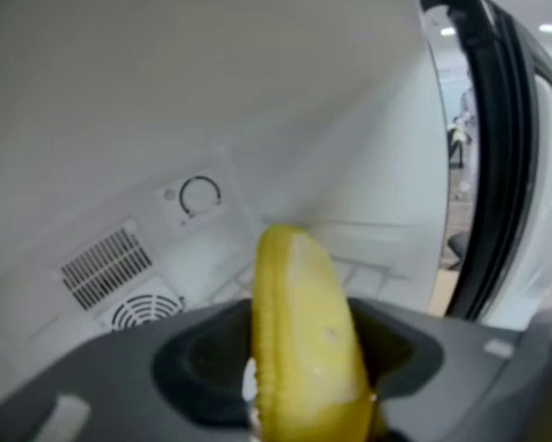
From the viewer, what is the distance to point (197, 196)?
6.79 inches

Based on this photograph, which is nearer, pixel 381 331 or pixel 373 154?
pixel 381 331

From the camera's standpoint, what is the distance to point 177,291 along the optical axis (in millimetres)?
158

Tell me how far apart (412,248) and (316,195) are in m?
0.090

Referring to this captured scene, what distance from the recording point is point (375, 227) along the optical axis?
121 millimetres

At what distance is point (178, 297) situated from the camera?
0.518 feet

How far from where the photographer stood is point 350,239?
143mm

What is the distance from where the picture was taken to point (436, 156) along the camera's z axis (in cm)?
7.3

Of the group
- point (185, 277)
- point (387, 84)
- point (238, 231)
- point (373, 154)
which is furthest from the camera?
point (238, 231)

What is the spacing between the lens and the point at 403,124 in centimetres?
7.7

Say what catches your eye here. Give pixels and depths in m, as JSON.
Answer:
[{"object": "corn", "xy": [298, 299], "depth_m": 0.096}]

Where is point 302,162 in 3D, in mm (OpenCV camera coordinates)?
(22, -50, 140)

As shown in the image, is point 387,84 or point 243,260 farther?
point 243,260

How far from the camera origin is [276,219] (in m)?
0.198

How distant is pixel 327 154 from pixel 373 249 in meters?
0.087

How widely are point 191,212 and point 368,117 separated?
6.82 inches

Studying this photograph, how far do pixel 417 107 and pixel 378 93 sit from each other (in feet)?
0.079

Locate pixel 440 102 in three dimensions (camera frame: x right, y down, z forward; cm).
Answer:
(8.9, -6.6, 5.8)
